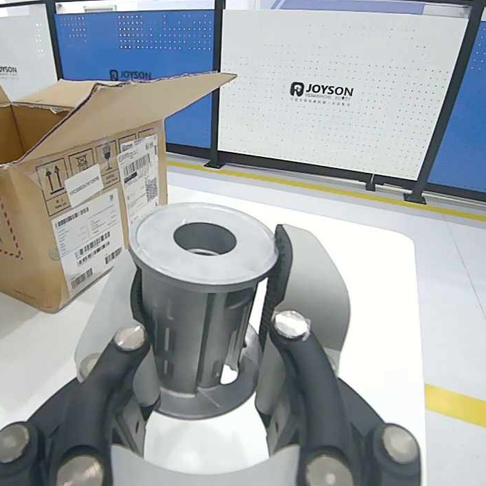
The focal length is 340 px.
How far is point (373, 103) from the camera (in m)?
2.26
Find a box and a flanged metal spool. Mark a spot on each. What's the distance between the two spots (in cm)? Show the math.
Box: pixel (25, 195), depth ≈ 28.9 cm
Flanged metal spool: pixel (204, 259), depth ≈ 9.4 cm
Offset in the image plane ≈ 17.3 cm
Depth offset = 28.9 - 9.4 = 19.5 cm
Straight-line distance = sqrt(offset in the image plane^2 + depth offset^2) = sqrt(17.3^2 + 19.5^2) = 26.1 cm
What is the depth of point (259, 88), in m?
2.50
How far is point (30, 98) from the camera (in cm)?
56.9
